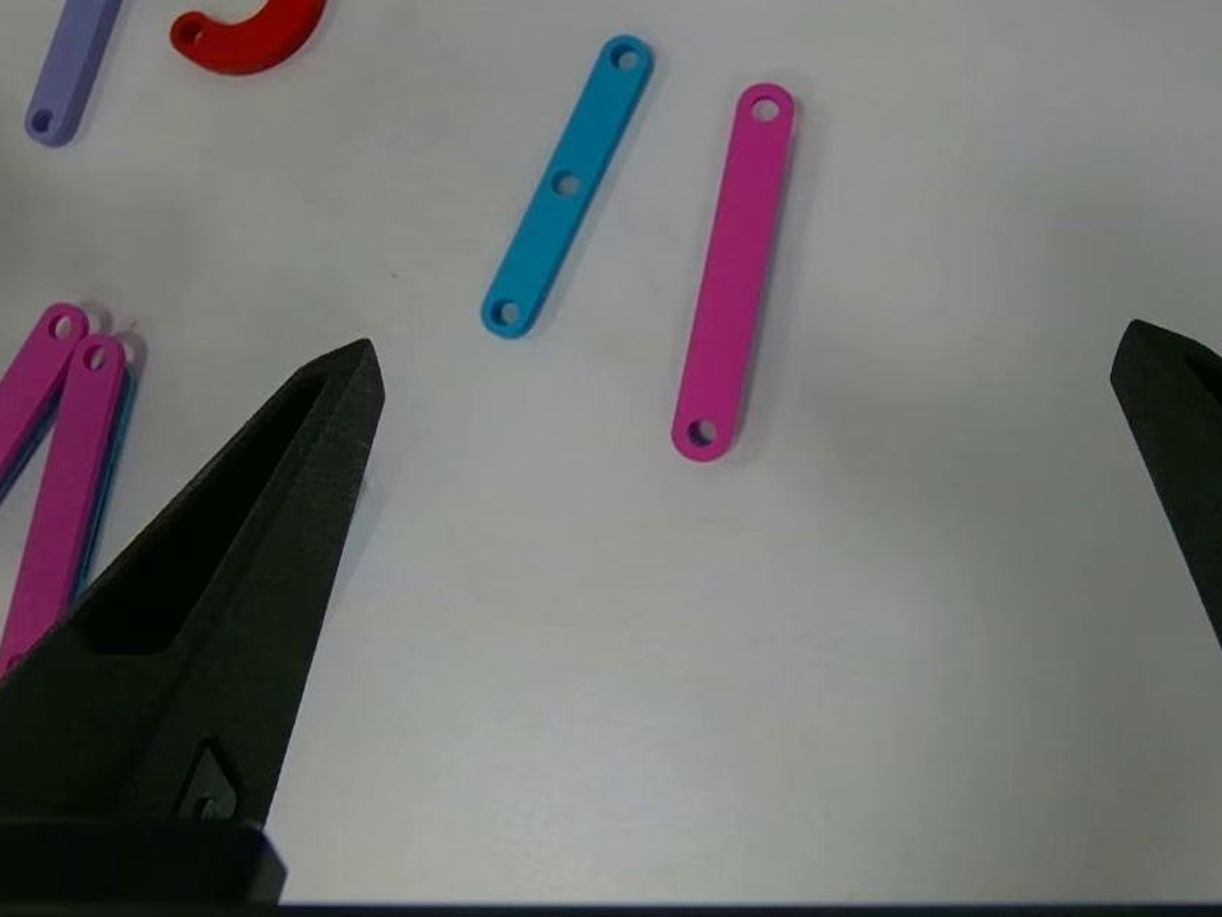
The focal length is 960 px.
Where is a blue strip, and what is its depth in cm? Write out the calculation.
Location: (626, 59)
Opposite edges: (498, 334), (637, 38)
Size in the image = sqrt((637 - 498)**2 + (334 - 38)**2) = 327 px
Actual size ~ 11.9 cm
Depth = focal length * actual size / size in the image = 960 * 11.9 / 327 = 34.9 cm
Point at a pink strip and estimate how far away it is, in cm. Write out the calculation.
Location: (743, 235)
Opposite edges: (699, 461), (771, 84)
Size in the image = sqrt((771 - 699)**2 + (461 - 84)**2) = 384 px
Actual size ~ 13.3 cm
Depth = focal length * actual size / size in the image = 960 * 13.3 / 384 = 33.2 cm
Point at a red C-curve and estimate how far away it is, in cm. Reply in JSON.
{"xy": [240, 47], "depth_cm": 37.0}
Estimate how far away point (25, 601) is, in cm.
34.0
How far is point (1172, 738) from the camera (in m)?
0.289
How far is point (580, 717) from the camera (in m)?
0.314
